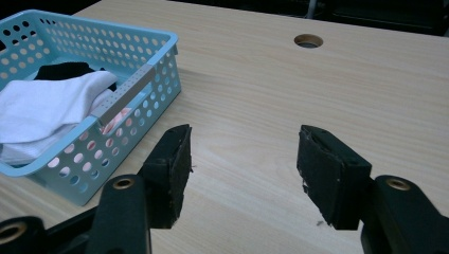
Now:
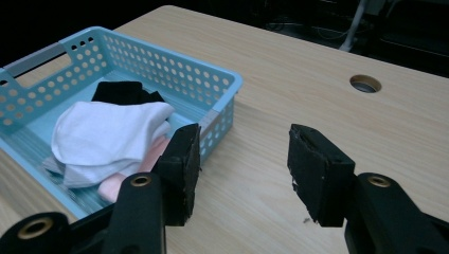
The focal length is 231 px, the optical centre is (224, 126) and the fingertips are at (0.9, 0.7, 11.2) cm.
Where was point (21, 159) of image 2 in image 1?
out of view
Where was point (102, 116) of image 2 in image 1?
[40, 93]
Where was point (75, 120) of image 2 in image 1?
[10, 98]
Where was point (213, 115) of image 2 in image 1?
[147, 69]
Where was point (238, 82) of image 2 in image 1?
[173, 38]
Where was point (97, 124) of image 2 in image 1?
[35, 100]
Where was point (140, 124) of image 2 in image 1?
[79, 92]
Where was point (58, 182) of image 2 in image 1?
out of view
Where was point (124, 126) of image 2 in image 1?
[64, 98]
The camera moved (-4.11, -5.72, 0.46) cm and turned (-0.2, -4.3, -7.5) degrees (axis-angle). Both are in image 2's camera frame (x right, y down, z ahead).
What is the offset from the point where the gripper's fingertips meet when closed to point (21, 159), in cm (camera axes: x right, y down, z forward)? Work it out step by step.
Same point in image 1: out of view, so can't triangulate
Depth: about 20.4 cm
Right of the camera: about -18.1 cm
Down from the camera: about 2.9 cm
Offset = (right, down, depth) - fingertips = (-18.1, 2.9, 20.4) - (0.9, 0.7, 11.2) = (-19.0, 2.2, 9.2) cm
Between the fingers? no
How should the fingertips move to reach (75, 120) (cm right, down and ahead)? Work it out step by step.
Same point in image 1: (10, 98)
Lens distortion: small
Corrected for the turn = (10, 98) rotated by (0.2, 4.3, 7.5) degrees = (45, 74)
Disparity in y = 74 - 120 = -46 px
Pixels from centre = 74 - 126 = -52 px
Depth = (focal length * move down - pixels from centre * move ahead) / disparity = (231 * (-5.72) - (-52) * 0.46) / (-46) = (-1321.32 - (-23.92)) / (-46) = -1297.4 / (-46) = 28.2 cm
Right of the camera: about -18.3 cm
Down from the camera: about -0.8 cm
Offset = (right, down, depth) - fingertips = (-18.3, -0.8, 28.2) - (0.9, 0.7, 11.2) = (-19.2, -1.5, 17.0) cm
Between the fingers? no
